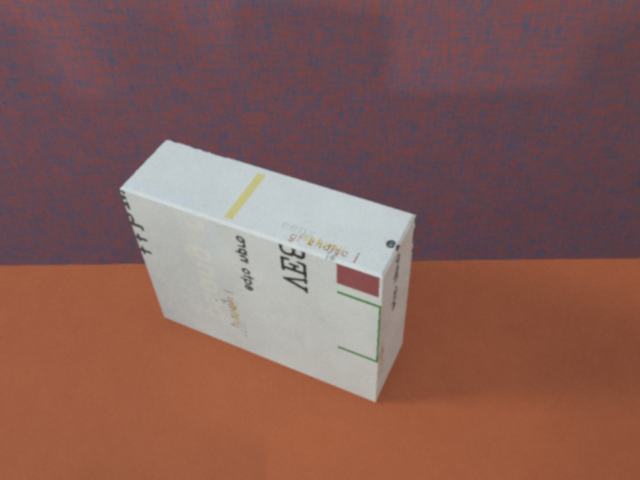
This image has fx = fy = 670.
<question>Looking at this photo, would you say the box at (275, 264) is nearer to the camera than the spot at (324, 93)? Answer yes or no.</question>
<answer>Yes</answer>
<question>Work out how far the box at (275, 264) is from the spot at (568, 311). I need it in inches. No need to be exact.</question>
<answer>Roughly 5 inches</answer>
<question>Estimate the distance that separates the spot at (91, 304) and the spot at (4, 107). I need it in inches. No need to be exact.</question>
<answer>Roughly 13 inches</answer>
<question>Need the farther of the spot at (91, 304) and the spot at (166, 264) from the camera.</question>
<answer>The spot at (91, 304)</answer>
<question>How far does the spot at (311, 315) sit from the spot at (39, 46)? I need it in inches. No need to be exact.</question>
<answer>Roughly 15 inches</answer>
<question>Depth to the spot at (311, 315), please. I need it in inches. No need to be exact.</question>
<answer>Roughly 8 inches</answer>
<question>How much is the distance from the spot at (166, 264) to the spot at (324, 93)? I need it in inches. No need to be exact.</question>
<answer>Roughly 13 inches</answer>
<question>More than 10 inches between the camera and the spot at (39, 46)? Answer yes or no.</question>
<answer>Yes</answer>
